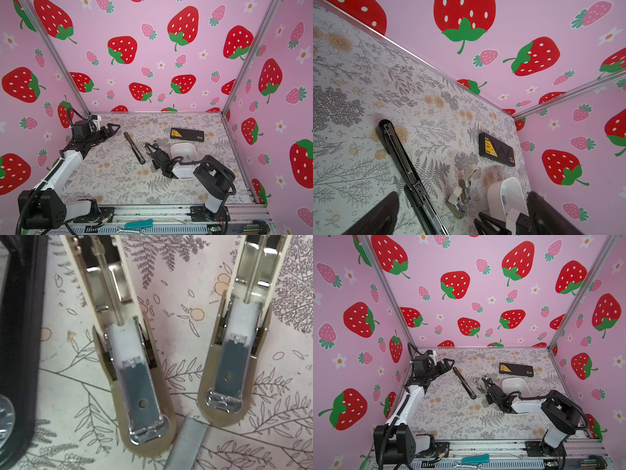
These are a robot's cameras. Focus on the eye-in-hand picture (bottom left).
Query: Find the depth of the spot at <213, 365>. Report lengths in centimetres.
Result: Its depth is about 14.0 cm.
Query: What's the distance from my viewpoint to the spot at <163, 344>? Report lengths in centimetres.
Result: I'd estimate 15.7 cm.
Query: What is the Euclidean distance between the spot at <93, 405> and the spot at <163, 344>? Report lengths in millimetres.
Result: I get 48 mm.
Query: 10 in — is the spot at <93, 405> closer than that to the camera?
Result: Yes.
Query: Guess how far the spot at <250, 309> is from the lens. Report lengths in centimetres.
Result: Roughly 13.2 cm.
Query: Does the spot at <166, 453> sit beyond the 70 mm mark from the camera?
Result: Yes.
